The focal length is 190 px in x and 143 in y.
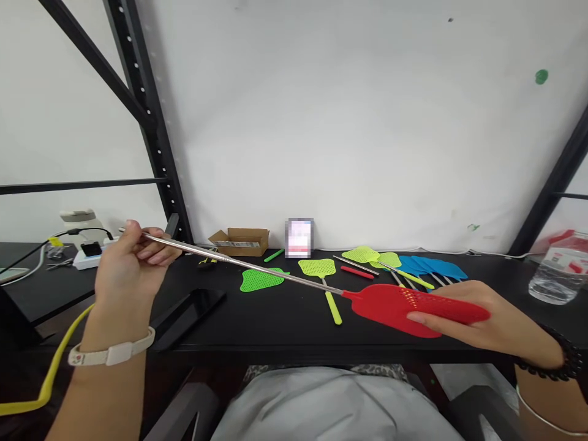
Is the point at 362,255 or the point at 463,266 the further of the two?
the point at 463,266

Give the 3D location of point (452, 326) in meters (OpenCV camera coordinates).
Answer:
(0.136, 0.121, 0.146)

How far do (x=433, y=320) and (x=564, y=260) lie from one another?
0.47m

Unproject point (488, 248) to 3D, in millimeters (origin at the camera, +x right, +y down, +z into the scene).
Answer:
(706, 137, 598)

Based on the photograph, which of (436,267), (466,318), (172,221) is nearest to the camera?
(466,318)

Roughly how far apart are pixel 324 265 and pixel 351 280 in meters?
0.10

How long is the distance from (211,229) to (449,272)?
757 millimetres

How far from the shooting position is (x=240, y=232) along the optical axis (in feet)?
2.30

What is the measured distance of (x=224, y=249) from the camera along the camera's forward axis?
0.64 m

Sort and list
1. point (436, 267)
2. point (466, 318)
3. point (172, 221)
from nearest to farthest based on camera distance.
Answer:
point (466, 318) → point (436, 267) → point (172, 221)

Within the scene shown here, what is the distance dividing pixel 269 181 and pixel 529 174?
0.80m

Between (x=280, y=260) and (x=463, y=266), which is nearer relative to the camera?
(x=280, y=260)

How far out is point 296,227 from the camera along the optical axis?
2.051 feet

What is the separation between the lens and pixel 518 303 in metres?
0.64

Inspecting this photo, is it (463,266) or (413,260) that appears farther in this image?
(463,266)

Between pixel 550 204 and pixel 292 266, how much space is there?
0.86m

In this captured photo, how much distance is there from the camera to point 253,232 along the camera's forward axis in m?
0.70

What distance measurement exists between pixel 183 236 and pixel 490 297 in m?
0.77

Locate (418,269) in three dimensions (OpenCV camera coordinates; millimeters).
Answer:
(354, 187, 501)

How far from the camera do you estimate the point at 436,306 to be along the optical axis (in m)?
0.15

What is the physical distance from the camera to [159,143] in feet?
1.89

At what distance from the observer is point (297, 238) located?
0.63 m

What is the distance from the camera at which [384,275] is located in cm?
48.5
